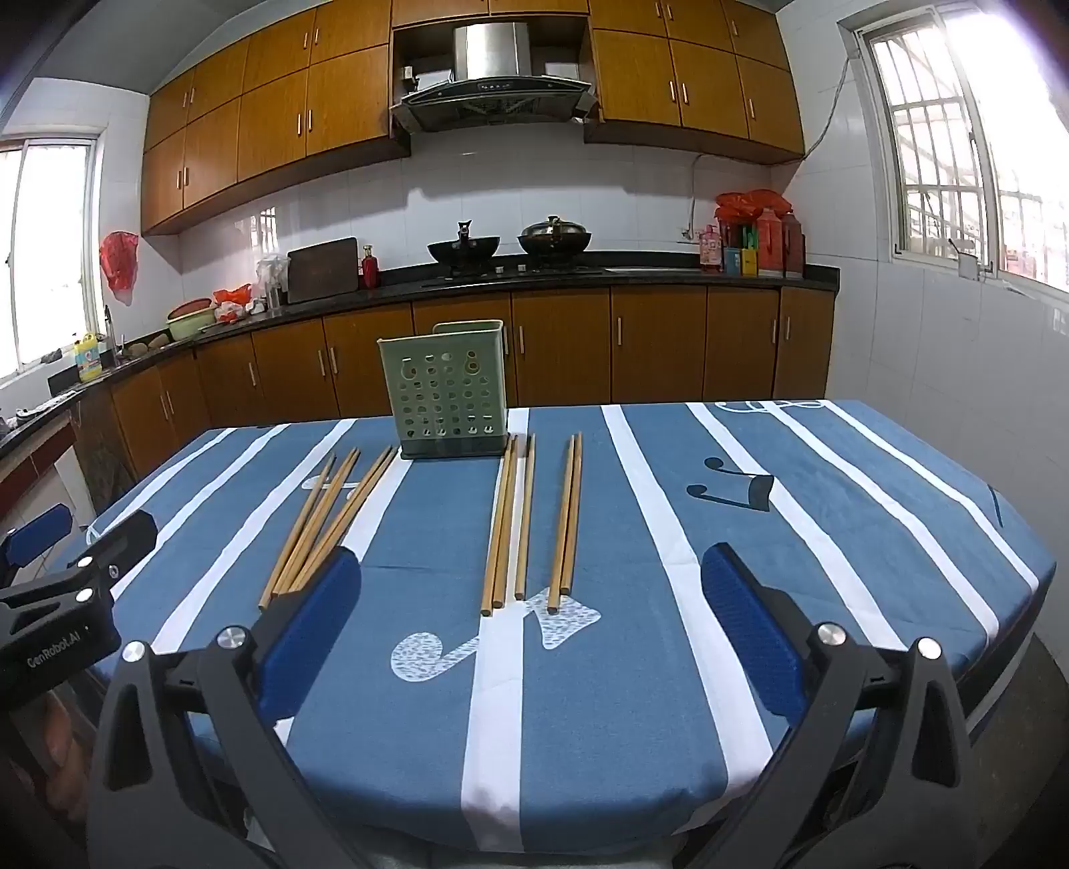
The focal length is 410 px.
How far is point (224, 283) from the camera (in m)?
1.807
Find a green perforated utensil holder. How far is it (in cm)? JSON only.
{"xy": [447, 375], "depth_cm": 42.5}
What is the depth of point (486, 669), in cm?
21.2
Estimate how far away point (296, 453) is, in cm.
49.3
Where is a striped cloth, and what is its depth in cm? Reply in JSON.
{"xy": [610, 722], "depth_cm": 17.4}
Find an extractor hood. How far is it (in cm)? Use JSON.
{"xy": [495, 89], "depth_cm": 122.4}
